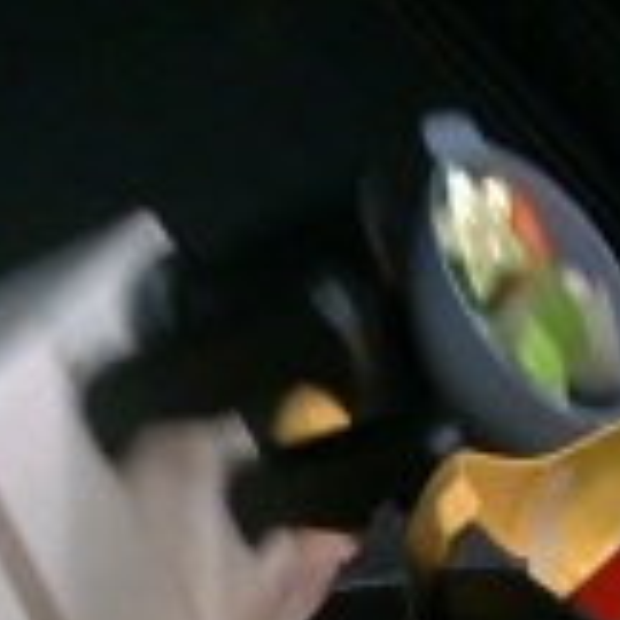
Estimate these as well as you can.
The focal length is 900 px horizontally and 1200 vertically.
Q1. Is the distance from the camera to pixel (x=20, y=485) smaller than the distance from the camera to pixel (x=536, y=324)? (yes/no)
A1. Yes

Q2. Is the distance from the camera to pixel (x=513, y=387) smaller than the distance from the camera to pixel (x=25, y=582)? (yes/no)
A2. No

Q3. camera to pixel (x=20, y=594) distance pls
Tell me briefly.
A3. Its depth is about 0.148 metres.

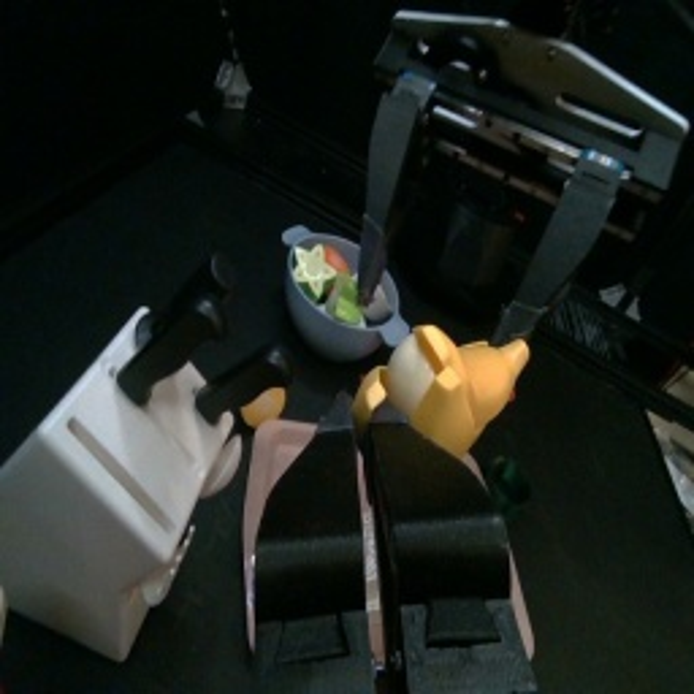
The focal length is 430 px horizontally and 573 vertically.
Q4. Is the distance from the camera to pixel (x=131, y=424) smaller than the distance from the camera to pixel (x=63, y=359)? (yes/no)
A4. Yes

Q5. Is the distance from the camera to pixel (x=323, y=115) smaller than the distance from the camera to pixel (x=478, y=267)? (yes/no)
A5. No

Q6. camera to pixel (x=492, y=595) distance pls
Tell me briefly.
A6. Its depth is about 0.071 metres.

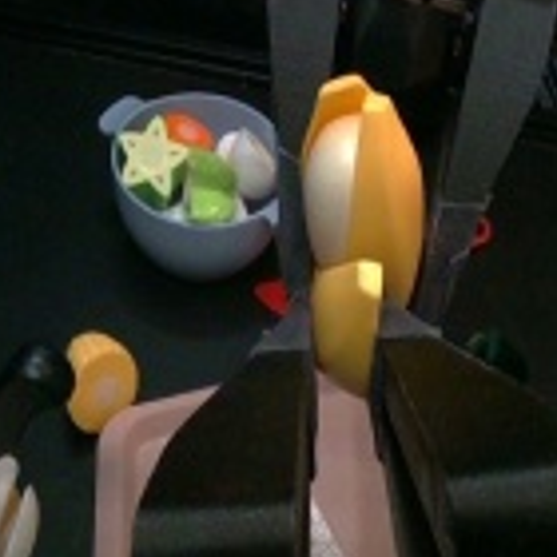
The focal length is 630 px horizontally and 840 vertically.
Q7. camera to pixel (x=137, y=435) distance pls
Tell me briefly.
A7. Its depth is about 0.351 metres.

